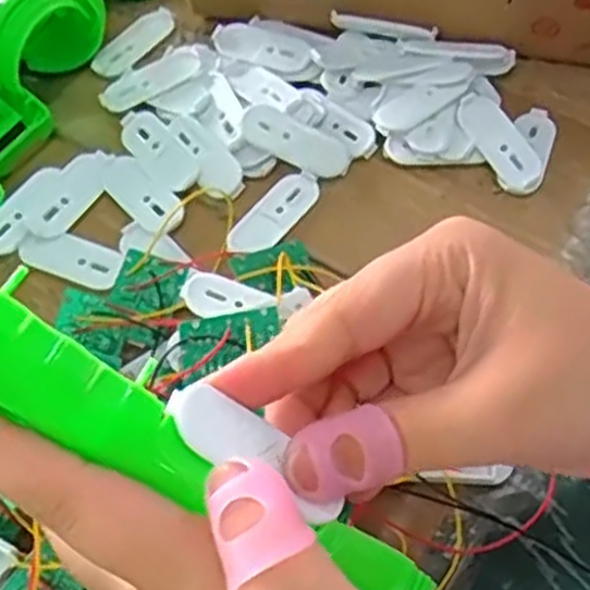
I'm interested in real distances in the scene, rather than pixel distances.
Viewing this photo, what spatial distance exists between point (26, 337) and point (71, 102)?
0.854 ft

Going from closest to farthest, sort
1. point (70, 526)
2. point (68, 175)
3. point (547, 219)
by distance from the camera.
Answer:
point (70, 526) < point (547, 219) < point (68, 175)

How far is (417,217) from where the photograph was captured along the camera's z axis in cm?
36.1

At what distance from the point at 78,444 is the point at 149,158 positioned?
224mm

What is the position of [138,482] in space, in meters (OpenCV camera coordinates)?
(-0.034, 0.042, 0.188)

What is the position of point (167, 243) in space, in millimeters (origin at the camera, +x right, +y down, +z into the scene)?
(-54, -22, 367)

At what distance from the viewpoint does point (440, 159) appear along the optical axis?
0.367 m

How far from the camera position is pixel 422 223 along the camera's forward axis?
358 millimetres

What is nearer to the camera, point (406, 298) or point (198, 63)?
point (406, 298)

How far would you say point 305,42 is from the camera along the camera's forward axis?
406mm

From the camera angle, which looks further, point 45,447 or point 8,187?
point 8,187

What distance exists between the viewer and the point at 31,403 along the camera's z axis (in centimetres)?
18.4

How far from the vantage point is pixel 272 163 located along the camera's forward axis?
0.375 metres

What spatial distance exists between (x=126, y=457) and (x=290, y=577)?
48 mm

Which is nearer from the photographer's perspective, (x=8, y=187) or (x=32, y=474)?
(x=32, y=474)

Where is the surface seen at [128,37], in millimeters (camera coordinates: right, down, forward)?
(-81, -127, 437)

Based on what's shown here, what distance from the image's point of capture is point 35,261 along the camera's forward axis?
36.8cm

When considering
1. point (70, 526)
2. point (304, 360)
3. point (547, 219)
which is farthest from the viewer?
point (547, 219)

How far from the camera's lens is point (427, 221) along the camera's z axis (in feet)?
1.178

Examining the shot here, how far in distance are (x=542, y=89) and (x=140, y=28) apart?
203mm

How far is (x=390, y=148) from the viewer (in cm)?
37.4

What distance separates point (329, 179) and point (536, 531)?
0.175 metres
